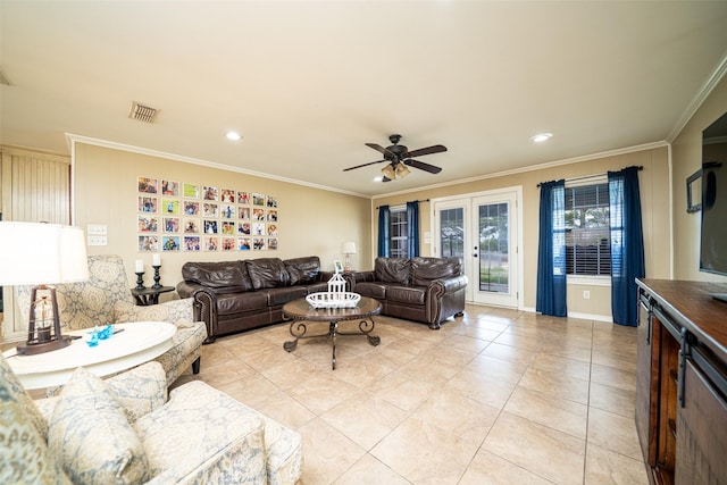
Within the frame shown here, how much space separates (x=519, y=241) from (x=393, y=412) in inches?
154

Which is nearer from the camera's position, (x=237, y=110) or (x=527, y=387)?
(x=527, y=387)

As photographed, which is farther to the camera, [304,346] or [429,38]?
[304,346]

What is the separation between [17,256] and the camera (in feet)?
3.90

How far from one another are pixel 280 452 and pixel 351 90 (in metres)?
2.39

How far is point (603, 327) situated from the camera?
3.58m

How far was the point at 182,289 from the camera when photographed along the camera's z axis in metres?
3.47

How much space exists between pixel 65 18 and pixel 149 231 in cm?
269

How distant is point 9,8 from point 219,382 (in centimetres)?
268

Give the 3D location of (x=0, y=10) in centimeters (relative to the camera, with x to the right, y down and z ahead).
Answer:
(-200, -128, 147)

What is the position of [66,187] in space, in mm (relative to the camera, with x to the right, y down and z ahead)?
(-4231, -777, 3812)

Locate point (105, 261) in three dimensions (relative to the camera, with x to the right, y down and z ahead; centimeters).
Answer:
(-236, 18, 245)

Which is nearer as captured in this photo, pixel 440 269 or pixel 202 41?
pixel 202 41

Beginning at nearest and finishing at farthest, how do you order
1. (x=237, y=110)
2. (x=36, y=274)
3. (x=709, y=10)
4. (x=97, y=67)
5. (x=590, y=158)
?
(x=36, y=274) < (x=709, y=10) < (x=97, y=67) < (x=237, y=110) < (x=590, y=158)

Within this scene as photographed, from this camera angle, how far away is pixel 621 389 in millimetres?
2098

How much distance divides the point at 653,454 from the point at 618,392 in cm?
93

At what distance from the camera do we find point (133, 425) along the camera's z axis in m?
0.96

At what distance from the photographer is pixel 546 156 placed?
395 centimetres

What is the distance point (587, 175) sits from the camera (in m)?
3.98

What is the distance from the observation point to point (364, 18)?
154 cm

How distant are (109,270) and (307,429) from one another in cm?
229

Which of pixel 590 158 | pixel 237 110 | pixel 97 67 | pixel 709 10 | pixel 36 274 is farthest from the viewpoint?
pixel 590 158

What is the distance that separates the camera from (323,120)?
9.11ft
